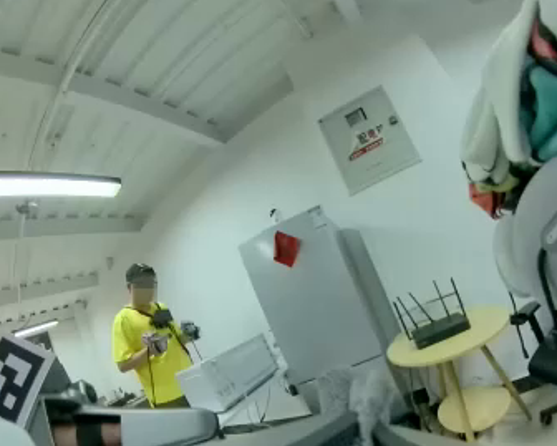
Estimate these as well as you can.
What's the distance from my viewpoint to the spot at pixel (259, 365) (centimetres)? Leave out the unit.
127.6

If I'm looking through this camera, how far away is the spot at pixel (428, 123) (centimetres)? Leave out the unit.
135.7

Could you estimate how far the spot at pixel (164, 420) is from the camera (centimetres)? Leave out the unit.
16.1

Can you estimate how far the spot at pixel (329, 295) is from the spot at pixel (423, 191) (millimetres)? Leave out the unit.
834

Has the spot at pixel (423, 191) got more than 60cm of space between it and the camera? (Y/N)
Y

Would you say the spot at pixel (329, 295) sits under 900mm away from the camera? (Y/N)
N

